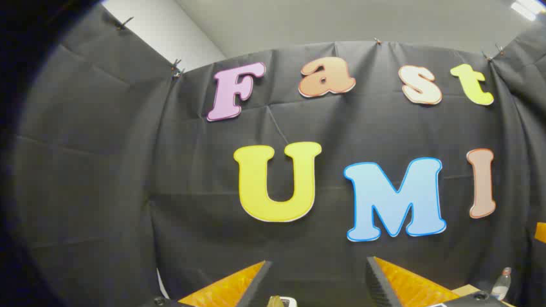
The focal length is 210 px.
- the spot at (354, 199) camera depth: 64.2 cm
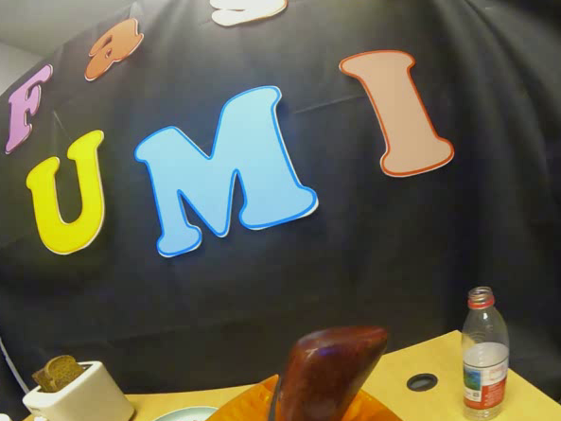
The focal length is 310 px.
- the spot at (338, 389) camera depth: 6.9 cm
